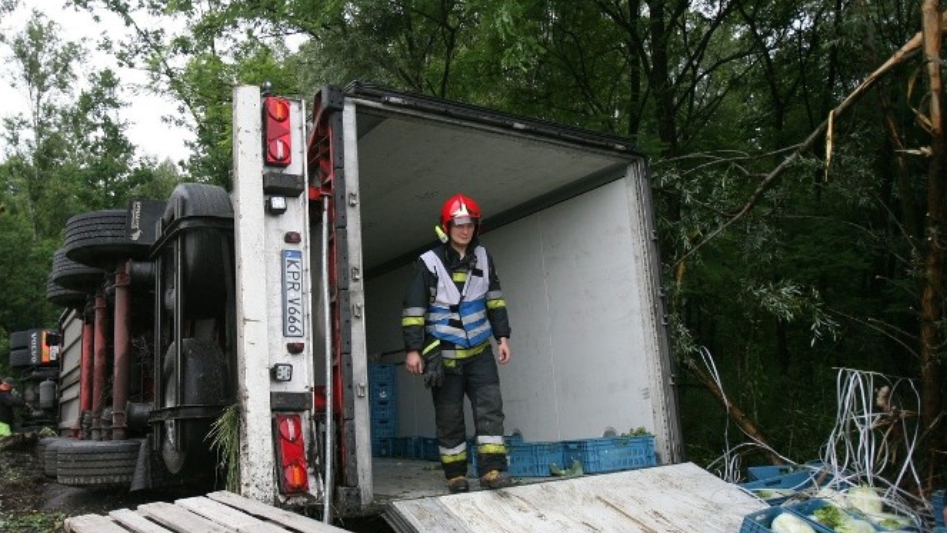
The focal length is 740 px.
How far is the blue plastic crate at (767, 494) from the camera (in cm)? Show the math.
Opposite edges: (740, 484), (787, 500)
Physical span ≈ 32.7 cm
Span in the image = √((787 - 740)² + (500 - 484)²) = 50 px
Distance from the camera = focal length × physical span / span in the image = 740 × 32.7 / 50 = 484.0 cm
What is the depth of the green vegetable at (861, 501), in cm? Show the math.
Opposite edges: (846, 499), (882, 500)
Physical span ≈ 21.6 cm
Span in the image = √((882 - 846)² + (500 - 499)²) = 36 px
Distance from the camera = focal length × physical span / span in the image = 740 × 21.6 / 36 = 444.0 cm
